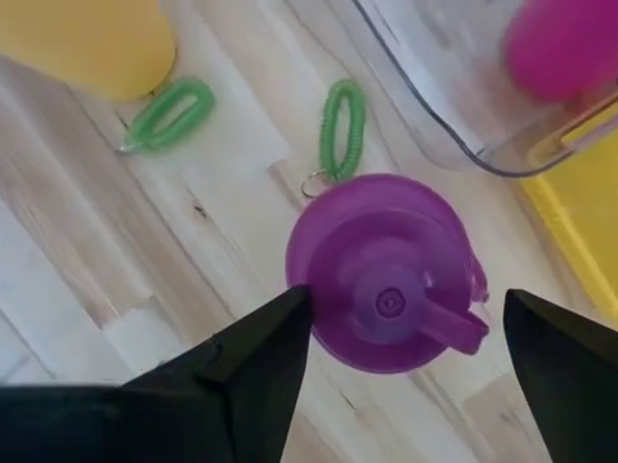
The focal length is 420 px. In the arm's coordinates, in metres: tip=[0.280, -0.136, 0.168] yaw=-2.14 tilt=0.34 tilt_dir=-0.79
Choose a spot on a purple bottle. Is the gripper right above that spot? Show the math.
Purple bottle: at (379, 251)
Going straight down, the gripper lands at: (410, 304)
Gap right in the picture: about -0.008 m
Gap up in the picture: about 0.014 m
Picture right, in the arm's axes = (cos(yaw), sin(yaw)) = (cos(-2.14), sin(-2.14)) = (-0.539, -0.842)
Picture up, in the arm's axes = (-sin(yaw), cos(yaw)) = (0.842, -0.539)
Move = gap right * picture right + gap up * picture up = -0.008 * (-0.539, -0.842) + 0.014 * (0.842, -0.539) = (0.016, -0.001) m
Target = tip + move = (0.280, -0.136) + (0.016, -0.001) = (0.296, -0.137) m
Distance to move = sqrt(0.016^2 + (-0.001)^2) = 0.016 m
Lined up (within 0.02 m)? 0.016 < 0.02, so yes
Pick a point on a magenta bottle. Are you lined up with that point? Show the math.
Magenta bottle: at (580, 40)
Going straight down, the gripper lands at: (410, 304)
Gap right in the picture: about 0.104 m
Gap up in the picture: about 0.114 m
Picture right, in the arm's axes = (cos(yaw), sin(yaw)) = (cos(-2.14), sin(-2.14)) = (-0.539, -0.842)
Picture up, in the arm's axes = (-sin(yaw), cos(yaw)) = (0.842, -0.539)
Move = gap right * picture right + gap up * picture up = 0.104 * (-0.539, -0.842) + 0.114 * (0.842, -0.539) = (0.040, -0.149) m
Target = tip + move = (0.280, -0.136) + (0.040, -0.149) = (0.320, -0.285) m
Distance to move = sqrt(0.040^2 + (-0.149)^2) = 0.154 m
Lined up (within 0.02 m)? 0.154 >= 0.02, so no
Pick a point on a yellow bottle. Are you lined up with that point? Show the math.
Yellow bottle: at (99, 43)
Going straight down, the gripper lands at: (410, 304)
Gap right in the picture: about -0.134 m
Gap up in the picture: about 0.108 m
Picture right, in the arm's axes = (cos(yaw), sin(yaw)) = (cos(-2.14), sin(-2.14)) = (-0.539, -0.842)
Picture up, in the arm's axes = (-sin(yaw), cos(yaw)) = (0.842, -0.539)
Move = gap right * picture right + gap up * picture up = -0.134 * (-0.539, -0.842) + 0.108 * (0.842, -0.539) = (0.163, 0.055) m
Target = tip + move = (0.280, -0.136) + (0.163, 0.055) = (0.443, -0.081) m
Distance to move = sqrt(0.163^2 + 0.055^2) = 0.172 m
Lined up (within 0.02 m)? 0.172 >= 0.02, so no
